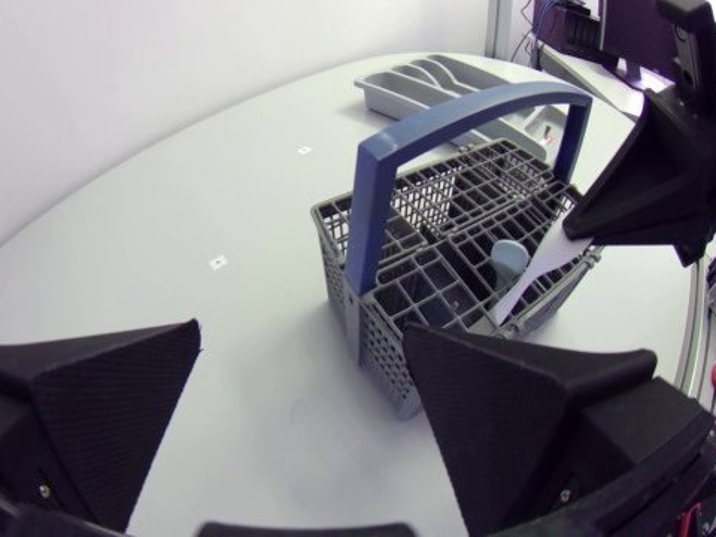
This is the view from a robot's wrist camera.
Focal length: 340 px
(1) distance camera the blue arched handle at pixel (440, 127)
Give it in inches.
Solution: Looks like 5.2 in.
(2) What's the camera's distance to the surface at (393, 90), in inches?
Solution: The camera is 22.9 in from the surface at (393, 90).
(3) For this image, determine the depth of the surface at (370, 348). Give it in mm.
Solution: 221 mm, roughly.
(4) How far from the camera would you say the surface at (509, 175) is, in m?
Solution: About 0.262 m from the camera.
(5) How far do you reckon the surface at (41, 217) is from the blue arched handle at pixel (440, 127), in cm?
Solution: Roughly 68.9 cm.
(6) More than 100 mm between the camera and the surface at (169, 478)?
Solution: yes
